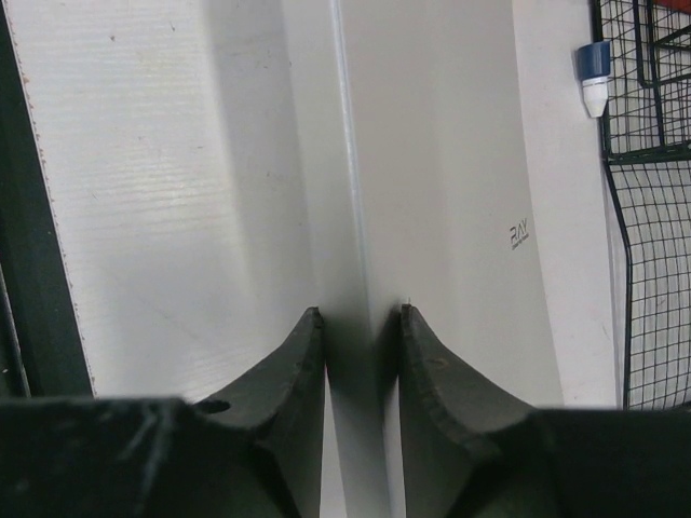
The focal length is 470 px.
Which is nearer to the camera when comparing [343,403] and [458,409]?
[458,409]

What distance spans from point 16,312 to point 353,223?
0.19 meters

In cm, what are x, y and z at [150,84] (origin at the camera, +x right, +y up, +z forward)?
(-9.8, 8.8, 23.9)

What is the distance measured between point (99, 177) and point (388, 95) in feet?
0.53

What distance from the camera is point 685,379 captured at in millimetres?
387

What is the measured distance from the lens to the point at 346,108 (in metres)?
0.12

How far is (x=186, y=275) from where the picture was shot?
246mm

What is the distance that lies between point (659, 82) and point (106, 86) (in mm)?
399

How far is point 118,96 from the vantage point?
234mm

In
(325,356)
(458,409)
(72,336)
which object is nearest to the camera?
(458,409)

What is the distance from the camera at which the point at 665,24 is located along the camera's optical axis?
36.4 cm

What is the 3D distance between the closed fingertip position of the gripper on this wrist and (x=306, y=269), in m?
0.12

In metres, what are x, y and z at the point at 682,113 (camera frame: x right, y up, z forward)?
(0.283, 0.122, 0.374)

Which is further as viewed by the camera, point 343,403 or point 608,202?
point 608,202

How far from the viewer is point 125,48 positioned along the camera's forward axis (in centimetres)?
23.5

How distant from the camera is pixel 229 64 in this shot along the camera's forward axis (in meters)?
0.25

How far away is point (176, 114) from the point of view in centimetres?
24.3

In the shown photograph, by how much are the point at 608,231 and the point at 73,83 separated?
0.36m

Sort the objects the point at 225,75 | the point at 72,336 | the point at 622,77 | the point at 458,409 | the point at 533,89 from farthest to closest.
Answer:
1. the point at 622,77
2. the point at 533,89
3. the point at 225,75
4. the point at 72,336
5. the point at 458,409

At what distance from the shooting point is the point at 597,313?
0.35 m

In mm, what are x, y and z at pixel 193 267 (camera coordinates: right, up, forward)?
(-79, -4, 248)

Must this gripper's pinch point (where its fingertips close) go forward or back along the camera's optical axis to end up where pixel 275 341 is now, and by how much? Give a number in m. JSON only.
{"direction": "forward", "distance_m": 0.114}

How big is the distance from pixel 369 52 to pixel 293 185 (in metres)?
0.14

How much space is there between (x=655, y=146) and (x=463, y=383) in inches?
14.95

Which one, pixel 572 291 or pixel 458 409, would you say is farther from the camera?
pixel 572 291

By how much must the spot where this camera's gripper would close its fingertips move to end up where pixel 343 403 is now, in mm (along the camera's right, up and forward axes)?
(-6, -22, -18)

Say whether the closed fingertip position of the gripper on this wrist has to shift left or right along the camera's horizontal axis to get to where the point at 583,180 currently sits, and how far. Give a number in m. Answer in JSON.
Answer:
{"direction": "right", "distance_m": 0.174}
